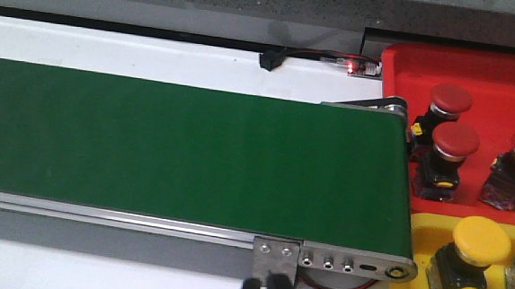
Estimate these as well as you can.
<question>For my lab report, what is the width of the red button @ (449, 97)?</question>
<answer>0.037 metres</answer>
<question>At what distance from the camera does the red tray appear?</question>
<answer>0.530 metres</answer>
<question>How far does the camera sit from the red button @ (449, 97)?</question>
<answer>0.401 metres</answer>
